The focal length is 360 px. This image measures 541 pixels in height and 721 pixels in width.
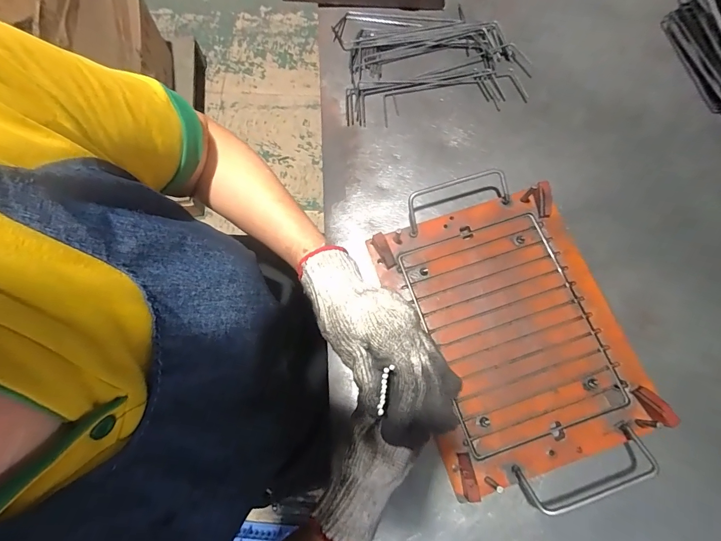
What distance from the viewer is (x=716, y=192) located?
48.9 cm

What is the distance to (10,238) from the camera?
0.162 meters

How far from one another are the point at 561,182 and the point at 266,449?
1.586 ft

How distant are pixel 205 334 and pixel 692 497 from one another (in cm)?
51.2

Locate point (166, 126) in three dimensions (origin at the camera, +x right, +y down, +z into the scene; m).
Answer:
(-0.154, -0.115, 0.283)

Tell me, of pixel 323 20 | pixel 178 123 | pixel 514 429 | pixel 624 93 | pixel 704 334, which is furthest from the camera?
pixel 323 20

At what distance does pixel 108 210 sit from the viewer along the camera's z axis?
0.207 m

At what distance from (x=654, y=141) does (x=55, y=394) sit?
2.272 ft

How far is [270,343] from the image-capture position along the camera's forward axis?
314mm

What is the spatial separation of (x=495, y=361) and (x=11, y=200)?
1.383 ft

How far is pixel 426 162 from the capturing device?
1.639 ft

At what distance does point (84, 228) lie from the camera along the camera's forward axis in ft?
0.622

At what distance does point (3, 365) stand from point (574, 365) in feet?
1.544

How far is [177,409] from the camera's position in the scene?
0.716 feet

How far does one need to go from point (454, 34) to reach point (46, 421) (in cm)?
65.4

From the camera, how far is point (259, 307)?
0.965 feet

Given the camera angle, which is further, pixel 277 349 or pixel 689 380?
pixel 689 380

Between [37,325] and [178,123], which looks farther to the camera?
[178,123]

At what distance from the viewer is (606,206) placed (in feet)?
1.565

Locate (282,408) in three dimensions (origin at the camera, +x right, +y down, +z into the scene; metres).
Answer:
(-0.075, 0.133, 0.343)

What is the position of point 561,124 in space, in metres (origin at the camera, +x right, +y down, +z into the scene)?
(0.290, -0.211, 0.513)

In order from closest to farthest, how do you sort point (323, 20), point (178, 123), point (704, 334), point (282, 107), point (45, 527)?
point (45, 527), point (178, 123), point (704, 334), point (323, 20), point (282, 107)
